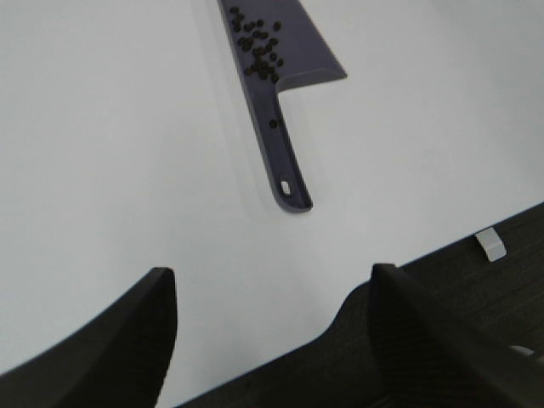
**what depth is the point at (251, 258) at
Roughly is fine.**
approx. 350 millimetres

**i need the depth for the dustpan handle located at (289, 171)
Roughly is fine.**
approx. 370 millimetres

**what is distance of the small white clip located at (490, 244) to the camera
Roughly is fine.**
approx. 817 millimetres

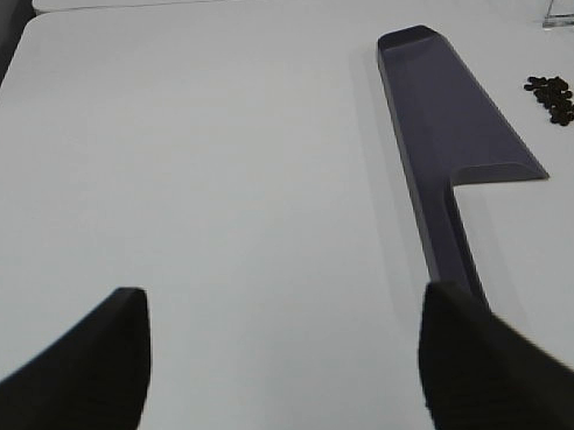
**what depth is the beans located at (554, 97) at
Roughly is fine.**
approx. 507 millimetres

**i need the depth for the point at (280, 330)
Roughly is fine.**
approx. 383 millimetres

**what is distance of the point at (394, 166) to the camera
Roughly is fine.**
approx. 467 millimetres

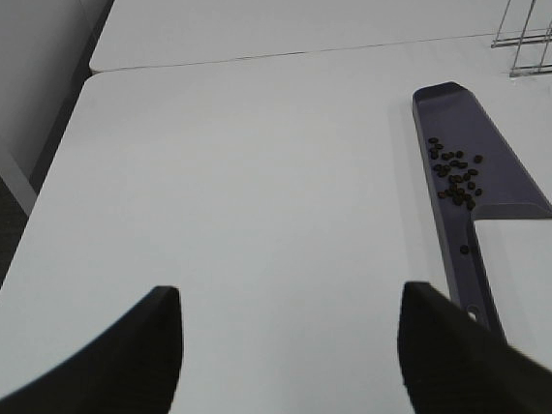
**what depth is the dustpan located at (469, 166) at
Roughly is fine.**
approx. 460 millimetres

**i need the depth for the point at (320, 240)
Roughly is fine.**
approx. 436 millimetres

**what is distance of the point at (365, 25) to the camera
Roughly is fine.**
approx. 682 millimetres

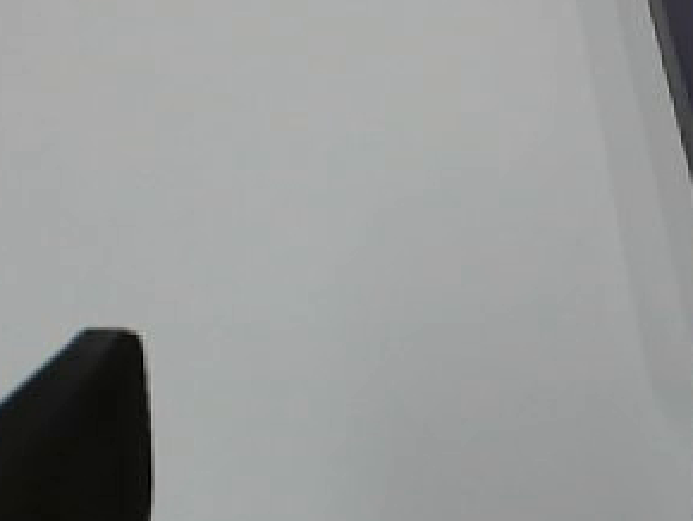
**what depth is the point at (323, 333) at
Roughly is fine.**
approx. 407 millimetres

**i need the depth for the point at (579, 185)
Roughly is fine.**
approx. 430 millimetres

**what is distance of the point at (682, 412) to the camera
Roughly is fine.**
approx. 378 millimetres

